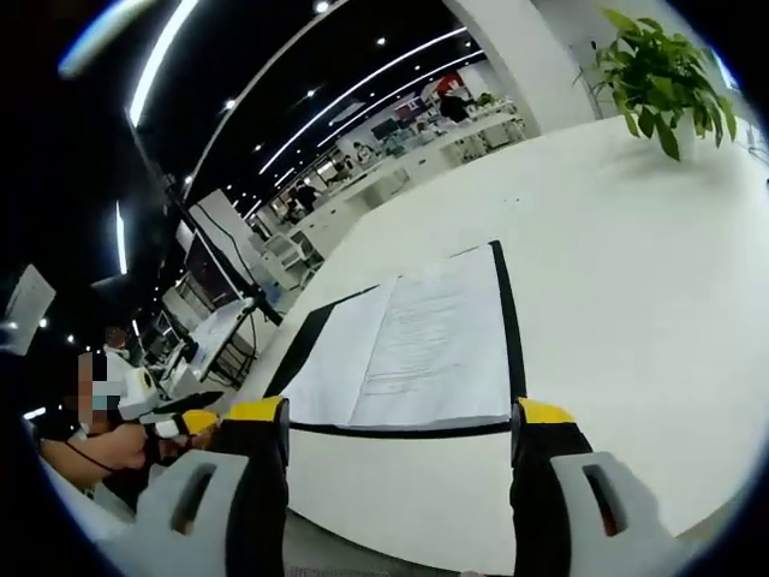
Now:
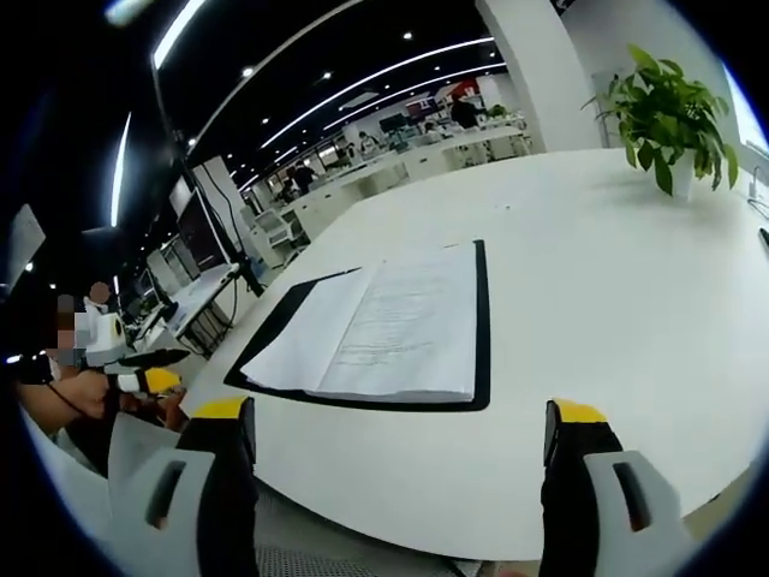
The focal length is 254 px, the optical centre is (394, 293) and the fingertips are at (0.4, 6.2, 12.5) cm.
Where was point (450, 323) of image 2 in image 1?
[478, 339]
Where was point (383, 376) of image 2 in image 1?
[416, 404]
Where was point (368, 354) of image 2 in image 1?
[397, 381]
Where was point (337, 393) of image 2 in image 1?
[369, 426]
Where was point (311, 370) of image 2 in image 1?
[341, 404]
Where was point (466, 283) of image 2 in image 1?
[488, 290]
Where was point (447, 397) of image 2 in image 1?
[485, 420]
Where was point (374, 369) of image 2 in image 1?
[405, 397]
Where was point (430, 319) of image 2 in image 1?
[456, 336]
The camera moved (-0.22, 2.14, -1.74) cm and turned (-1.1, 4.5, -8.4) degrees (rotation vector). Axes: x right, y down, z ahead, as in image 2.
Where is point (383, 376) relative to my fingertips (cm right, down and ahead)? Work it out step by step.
Match in image 1: (416, 404)
Lens distortion: too large to triangulate
Depth ≈ 26.7 cm
Right of the camera ≈ -1.2 cm
Down from the camera ≈ 9.1 cm
From the fingertips = (right, down, depth) - fingertips = (-1.2, 9.1, 26.7) - (0.4, 6.2, 12.5) = (-1.6, 2.9, 14.2) cm
Would closing now pinch that exact spot? no
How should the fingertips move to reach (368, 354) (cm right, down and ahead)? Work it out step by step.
Match in image 1: (397, 381)
Lens distortion: too large to triangulate
Depth ≈ 30.8 cm
Right of the camera ≈ -3.3 cm
Down from the camera ≈ 7.5 cm
From the fingertips = (right, down, depth) - fingertips = (-3.3, 7.5, 30.8) - (0.4, 6.2, 12.5) = (-3.7, 1.3, 18.3) cm
Would closing now pinch that exact spot? no
